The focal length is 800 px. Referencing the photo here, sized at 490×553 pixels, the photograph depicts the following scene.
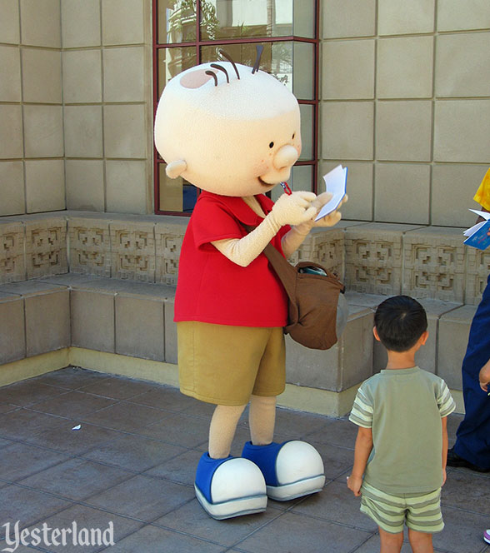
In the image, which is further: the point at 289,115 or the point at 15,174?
the point at 15,174

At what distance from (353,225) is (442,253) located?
0.75m

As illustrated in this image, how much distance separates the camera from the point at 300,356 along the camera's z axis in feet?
15.9

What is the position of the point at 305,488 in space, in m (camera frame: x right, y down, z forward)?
(0.27, 0.96, 3.66)

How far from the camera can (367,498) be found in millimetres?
2766

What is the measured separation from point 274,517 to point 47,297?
2703 millimetres

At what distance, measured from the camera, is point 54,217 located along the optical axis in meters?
6.14

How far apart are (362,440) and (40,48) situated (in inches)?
191

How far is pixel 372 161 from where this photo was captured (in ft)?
18.5

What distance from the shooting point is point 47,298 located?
221 inches

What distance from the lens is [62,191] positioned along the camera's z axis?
6719 mm

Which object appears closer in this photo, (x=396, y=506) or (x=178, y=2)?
(x=396, y=506)

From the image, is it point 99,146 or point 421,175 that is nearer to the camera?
point 421,175

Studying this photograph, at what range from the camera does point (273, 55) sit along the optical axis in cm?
572

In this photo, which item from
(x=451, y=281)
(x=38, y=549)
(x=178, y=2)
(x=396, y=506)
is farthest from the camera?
(x=178, y=2)

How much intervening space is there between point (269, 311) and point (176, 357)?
1.95 metres

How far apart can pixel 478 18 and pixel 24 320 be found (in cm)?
357

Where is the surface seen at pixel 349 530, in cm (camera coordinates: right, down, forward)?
(45, 109, 345)

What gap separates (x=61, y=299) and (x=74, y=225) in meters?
0.72

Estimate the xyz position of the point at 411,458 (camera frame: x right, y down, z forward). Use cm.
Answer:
(55, 60, 266)

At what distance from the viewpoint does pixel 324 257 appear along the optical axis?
17.0 ft

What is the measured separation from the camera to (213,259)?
3414 mm

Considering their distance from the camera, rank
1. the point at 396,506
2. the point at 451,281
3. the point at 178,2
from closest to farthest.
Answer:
the point at 396,506
the point at 451,281
the point at 178,2
